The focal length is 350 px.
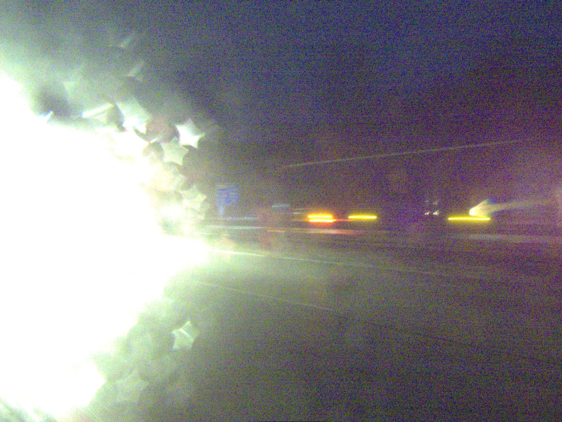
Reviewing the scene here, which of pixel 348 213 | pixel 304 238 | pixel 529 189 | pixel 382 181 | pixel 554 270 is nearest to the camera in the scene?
pixel 554 270

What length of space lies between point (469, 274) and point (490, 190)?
8241 mm

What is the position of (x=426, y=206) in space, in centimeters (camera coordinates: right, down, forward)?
(693, -20, 1645)

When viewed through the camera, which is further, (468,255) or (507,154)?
(507,154)

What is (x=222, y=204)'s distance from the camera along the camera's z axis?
41754mm

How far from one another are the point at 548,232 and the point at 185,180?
51.3 m

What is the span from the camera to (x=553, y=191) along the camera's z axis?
1323 centimetres

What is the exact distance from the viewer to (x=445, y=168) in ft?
52.2

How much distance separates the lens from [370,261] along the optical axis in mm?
10030

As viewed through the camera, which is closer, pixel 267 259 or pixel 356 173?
pixel 267 259

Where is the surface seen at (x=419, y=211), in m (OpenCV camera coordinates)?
(6.74, 0.01, 16.78)

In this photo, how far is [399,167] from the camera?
1746cm

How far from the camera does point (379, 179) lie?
59.8 feet

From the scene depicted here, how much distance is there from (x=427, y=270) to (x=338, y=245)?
372 cm

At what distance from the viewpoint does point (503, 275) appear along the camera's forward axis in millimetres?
7715

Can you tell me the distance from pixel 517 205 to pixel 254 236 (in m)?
10.8

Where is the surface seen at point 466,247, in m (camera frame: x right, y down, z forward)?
(4.68, 0.89, 8.66)

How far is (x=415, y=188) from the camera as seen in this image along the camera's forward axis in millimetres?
16903

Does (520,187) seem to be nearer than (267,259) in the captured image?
No

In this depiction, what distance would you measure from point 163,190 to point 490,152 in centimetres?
5172

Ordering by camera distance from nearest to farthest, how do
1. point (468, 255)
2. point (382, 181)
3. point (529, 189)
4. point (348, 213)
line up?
point (468, 255)
point (529, 189)
point (382, 181)
point (348, 213)

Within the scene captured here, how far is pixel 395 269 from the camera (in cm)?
933

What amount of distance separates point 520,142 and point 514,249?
820 cm
